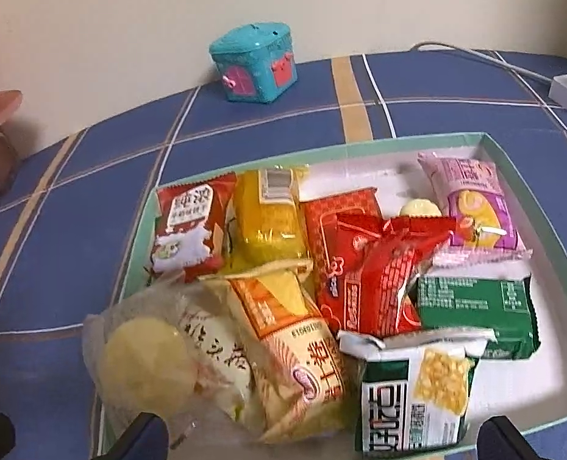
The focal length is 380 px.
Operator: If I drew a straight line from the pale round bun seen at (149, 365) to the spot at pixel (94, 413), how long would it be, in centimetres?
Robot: 9.7 cm.
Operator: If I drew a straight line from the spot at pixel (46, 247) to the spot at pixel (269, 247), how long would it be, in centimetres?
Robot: 28.9 cm.
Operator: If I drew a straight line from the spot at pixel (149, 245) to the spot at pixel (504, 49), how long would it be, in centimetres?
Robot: 55.0 cm.
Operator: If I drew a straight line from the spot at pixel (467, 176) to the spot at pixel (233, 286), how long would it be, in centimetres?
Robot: 16.9 cm.
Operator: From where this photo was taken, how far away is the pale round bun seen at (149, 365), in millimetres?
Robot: 172 mm.
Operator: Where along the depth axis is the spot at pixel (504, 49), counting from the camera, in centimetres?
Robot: 45.4 cm.
